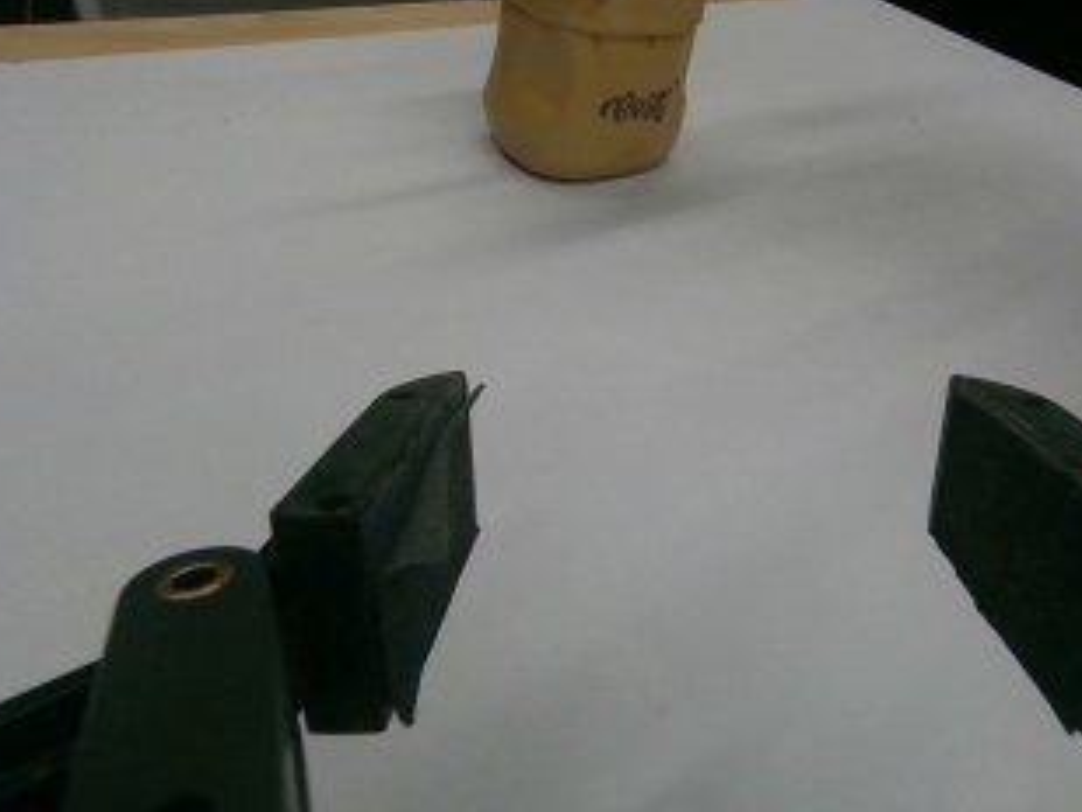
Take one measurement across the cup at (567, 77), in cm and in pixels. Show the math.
True size: about 7.9 cm
Edges: (488, 77), (684, 77)
Apparent size = 684 - 488 = 196 px
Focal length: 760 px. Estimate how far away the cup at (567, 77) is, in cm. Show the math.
Distance = focal length * true size / apparent size = 760 * 7.9 / 196 = 30.6 cm
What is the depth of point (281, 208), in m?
0.270
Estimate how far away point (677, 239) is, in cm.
29.9
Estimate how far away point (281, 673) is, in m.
0.057
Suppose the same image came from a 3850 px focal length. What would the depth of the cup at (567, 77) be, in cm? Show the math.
Distance = focal length * true size / apparent size = 3850 * 7.9 / 196 = 155.2 cm
